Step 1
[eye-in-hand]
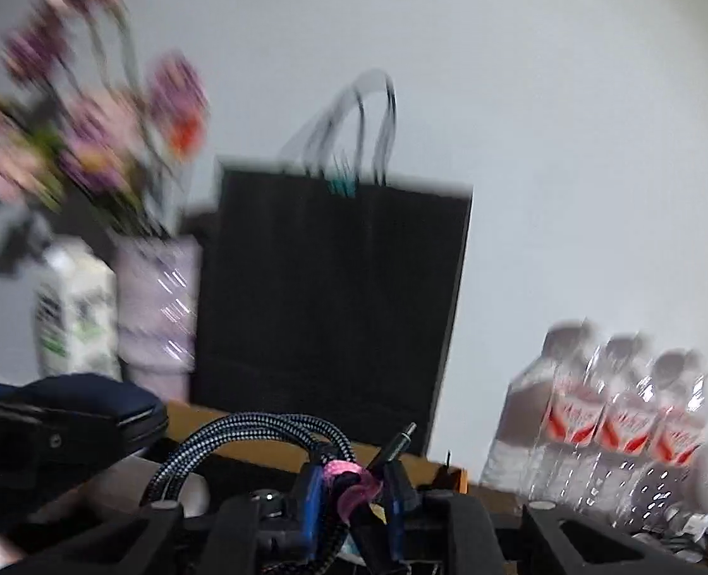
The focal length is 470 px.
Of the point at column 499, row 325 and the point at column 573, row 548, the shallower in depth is the point at column 573, row 548.
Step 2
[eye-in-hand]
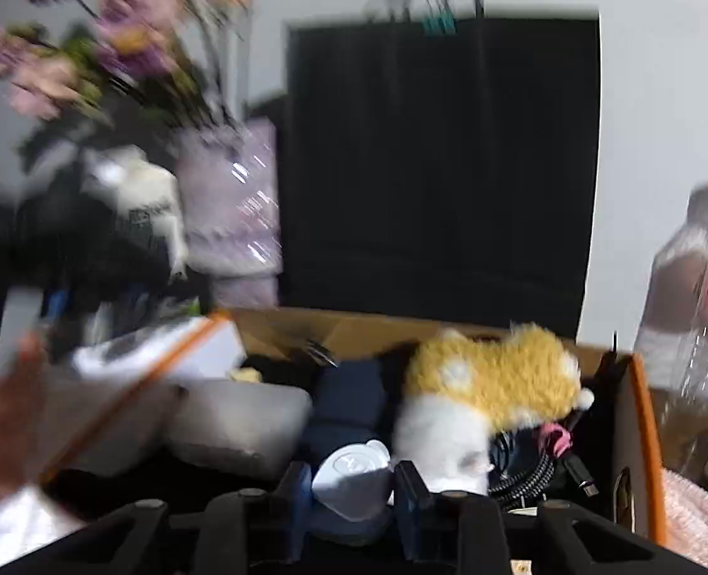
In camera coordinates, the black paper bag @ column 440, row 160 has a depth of 33.6 cm.
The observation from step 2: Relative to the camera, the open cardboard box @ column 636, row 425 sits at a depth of 22.3 cm.
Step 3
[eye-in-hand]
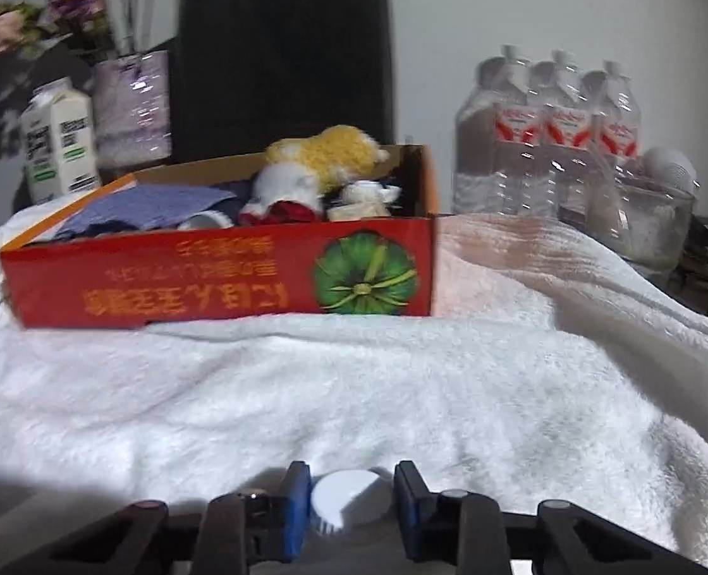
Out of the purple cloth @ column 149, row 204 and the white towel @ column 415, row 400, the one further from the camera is the purple cloth.
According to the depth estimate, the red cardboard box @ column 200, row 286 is 27.3 cm from the camera.
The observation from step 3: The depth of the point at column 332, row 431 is 19.3 cm.
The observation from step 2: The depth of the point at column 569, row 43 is 25.4 cm.
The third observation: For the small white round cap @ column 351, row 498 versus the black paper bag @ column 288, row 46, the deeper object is the black paper bag.
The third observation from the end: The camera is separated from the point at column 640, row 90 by 38.2 cm.
